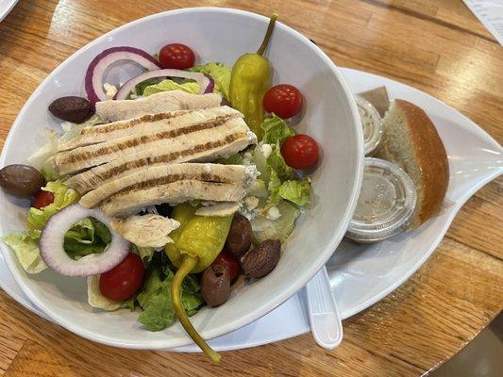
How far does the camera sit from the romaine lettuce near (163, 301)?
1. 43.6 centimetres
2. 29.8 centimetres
1
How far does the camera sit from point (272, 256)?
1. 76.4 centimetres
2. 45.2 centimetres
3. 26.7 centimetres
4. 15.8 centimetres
2
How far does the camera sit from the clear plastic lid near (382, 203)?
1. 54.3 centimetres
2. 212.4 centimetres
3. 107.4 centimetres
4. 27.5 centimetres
1
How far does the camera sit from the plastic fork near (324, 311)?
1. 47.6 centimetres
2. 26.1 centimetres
1
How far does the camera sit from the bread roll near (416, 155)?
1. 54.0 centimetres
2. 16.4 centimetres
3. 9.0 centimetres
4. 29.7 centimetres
1
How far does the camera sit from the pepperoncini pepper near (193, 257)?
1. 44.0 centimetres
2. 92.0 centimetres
1
